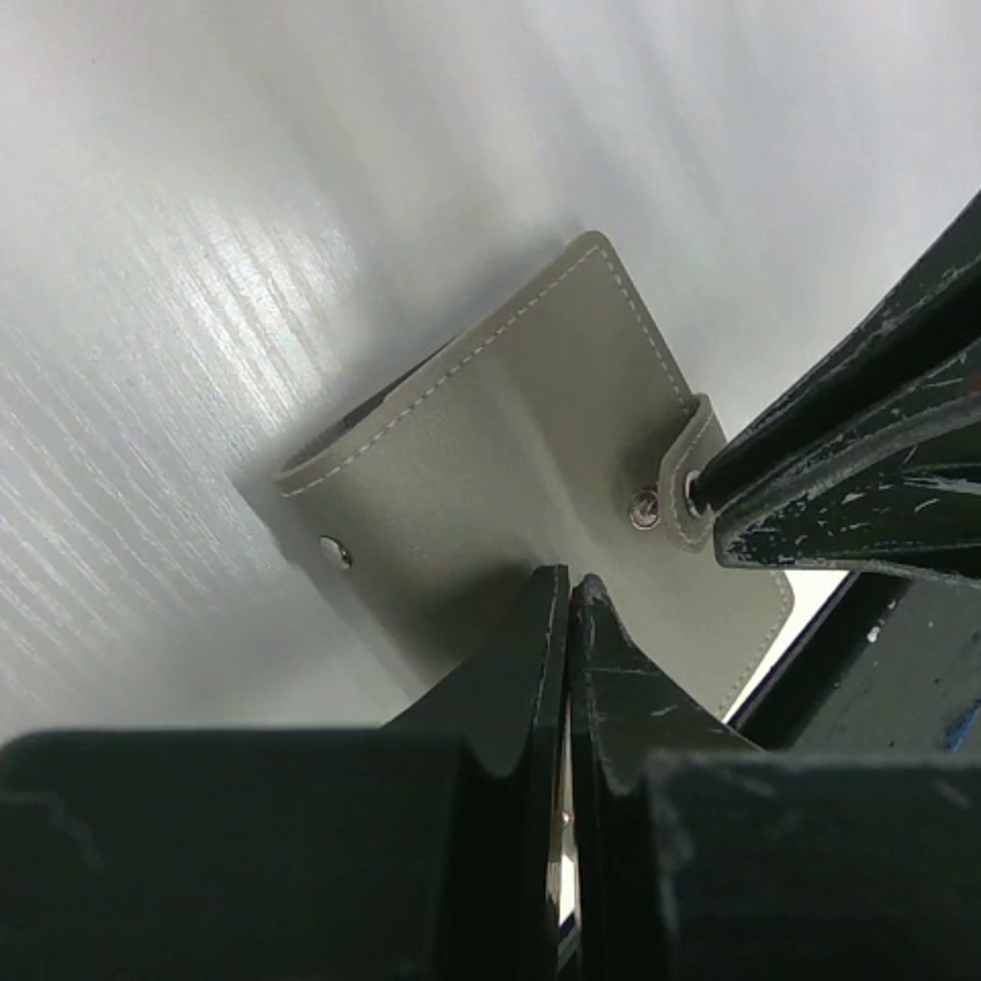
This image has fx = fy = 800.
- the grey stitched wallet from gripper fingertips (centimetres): 2.8
